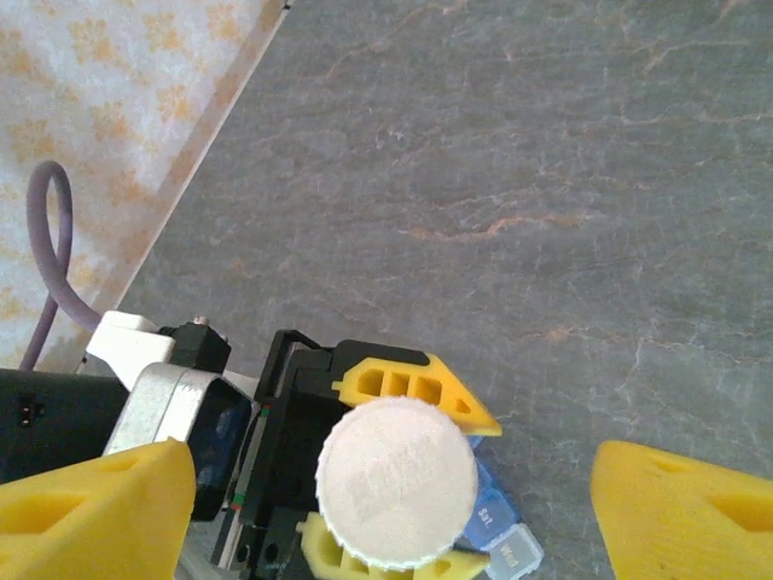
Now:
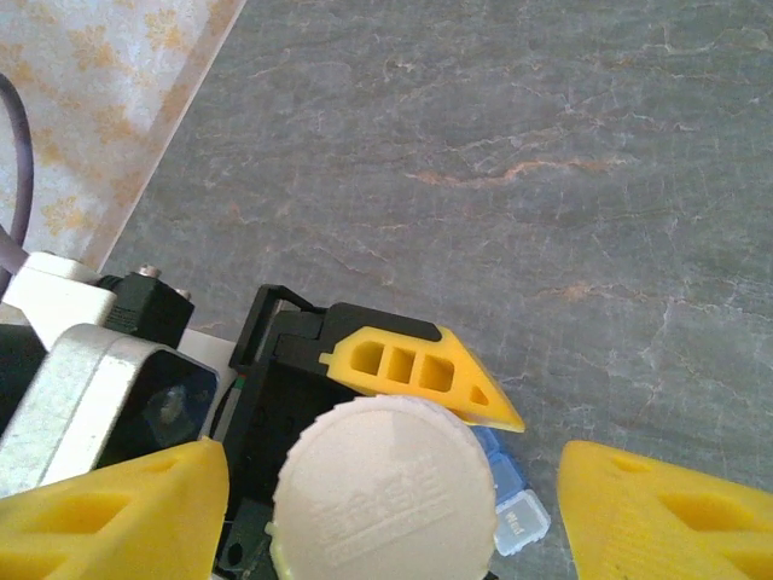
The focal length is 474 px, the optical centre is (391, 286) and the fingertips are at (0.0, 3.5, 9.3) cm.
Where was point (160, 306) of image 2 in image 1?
[210, 347]
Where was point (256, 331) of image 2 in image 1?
[276, 369]
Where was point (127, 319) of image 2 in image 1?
[187, 357]
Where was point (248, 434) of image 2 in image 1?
[275, 454]
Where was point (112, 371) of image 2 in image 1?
[185, 394]
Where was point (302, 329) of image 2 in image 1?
[316, 363]
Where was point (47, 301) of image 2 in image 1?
[123, 348]
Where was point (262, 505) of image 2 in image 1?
[292, 511]
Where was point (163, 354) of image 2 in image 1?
[219, 382]
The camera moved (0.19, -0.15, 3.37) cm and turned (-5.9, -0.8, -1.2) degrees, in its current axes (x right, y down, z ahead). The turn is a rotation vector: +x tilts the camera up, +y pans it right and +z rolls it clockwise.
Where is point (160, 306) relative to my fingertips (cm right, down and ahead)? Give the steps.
Match in image 1: (210, 347)
Lens distortion: small
Corrected for the turn = (210, 347) rotated by (5.9, 0.8, 1.2) degrees = (218, 294)
Disparity in x = 218 - 160 = 58 px
Pixels from centre = 218 - 391 = -173 px
Depth = (focal length * move right - pixels from centre * move ahead) / disparity = (474 * 0.19 - (-173) * 3.37) / 58 = (90.06 - (-583.01)) / 58 = 673.07 / 58 = 11.6 cm
Right of the camera = (x - centre x) * depth / focal length = (160 - 391) * 11.6 / 474 = -5.7 cm
Down from the camera = (y - centre y) * depth / focal length = (306 - 286) * 11.6 / 474 = 0.5 cm
From the fingertips = (right, down, depth) - fingertips = (-5.7, 0.5, 11.6) - (0.0, 3.5, 9.3) = (-5.7, -3.0, 2.3) cm
Between the fingers? no
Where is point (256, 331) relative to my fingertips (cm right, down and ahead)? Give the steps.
Match in image 1: (276, 369)
Lens distortion: small
Corrected for the turn = (276, 369) rotated by (5.9, 0.8, 1.2) degrees = (283, 317)
Disparity in x = 283 - 256 = 27 px
Pixels from centre = 283 - 391 = -108 px
Depth = (focal length * move right - pixels from centre * move ahead) / disparity = (474 * 0.19 - (-108) * 3.37) / 27 = (90.06 - (-363.96)) / 27 = 454.02 / 27 = 16.8 cm
Right of the camera = (x - centre x) * depth / focal length = (256 - 391) * 16.8 / 474 = -4.8 cm
Down from the camera = (y - centre y) * depth / focal length = (331 - 286) * 16.8 / 474 = 1.6 cm
From the fingertips = (right, down, depth) - fingertips = (-4.8, 1.6, 16.8) - (0.0, 3.5, 9.3) = (-4.8, -1.9, 7.5) cm
Between the fingers? no
